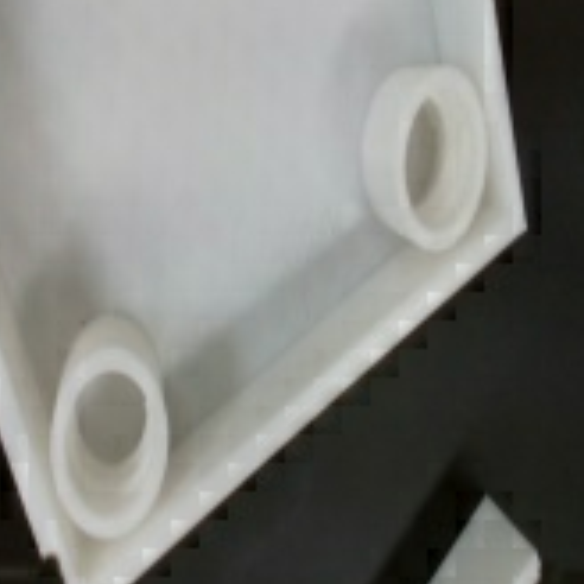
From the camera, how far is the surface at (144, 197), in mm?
The depth is 181 millimeters.
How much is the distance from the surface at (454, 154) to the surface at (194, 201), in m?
I'd say 0.09 meters.
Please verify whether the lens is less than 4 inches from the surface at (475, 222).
no
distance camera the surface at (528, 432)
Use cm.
Estimated at 24 centimeters.
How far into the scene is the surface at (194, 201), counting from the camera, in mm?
It's 186 millimeters away.
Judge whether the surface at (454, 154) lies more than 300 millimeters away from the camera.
no
